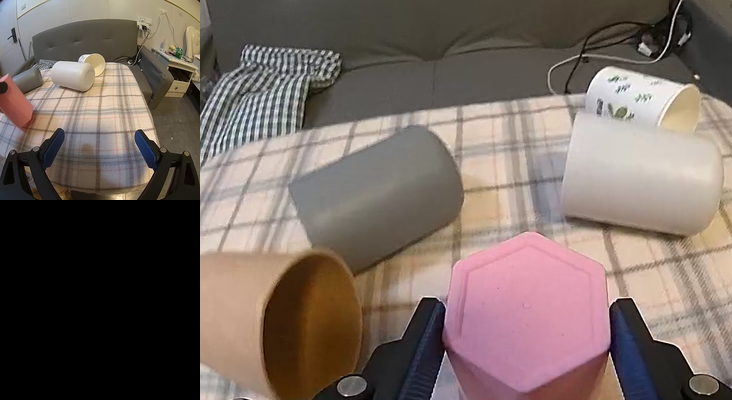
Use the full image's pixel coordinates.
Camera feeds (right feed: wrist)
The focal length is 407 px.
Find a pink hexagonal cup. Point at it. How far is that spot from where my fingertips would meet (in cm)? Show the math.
Where the fingertips would meet: pixel (525, 311), depth ≈ 13.1 cm
Pink hexagonal cup: pixel (525, 337), depth ≈ 10.2 cm
Ahead = object depth − fingertip depth = 10.2 − 13.1 = -2.9 cm
Right of the fingertips ≈ 0.0 cm
Down from the fingertips ≈ 0.0 cm
Straight-line distance = √(ahead² + right² + down²) = √((-2.9)² + 0.0² + 0.0²) = 2.9 cm
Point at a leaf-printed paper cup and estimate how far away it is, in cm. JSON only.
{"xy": [642, 100], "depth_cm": 29.9}
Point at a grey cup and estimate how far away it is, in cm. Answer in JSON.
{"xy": [380, 199], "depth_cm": 22.8}
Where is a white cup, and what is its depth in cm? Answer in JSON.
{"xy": [640, 178], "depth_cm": 24.2}
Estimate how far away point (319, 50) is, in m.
0.821
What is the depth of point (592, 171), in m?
0.244
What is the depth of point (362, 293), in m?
0.247
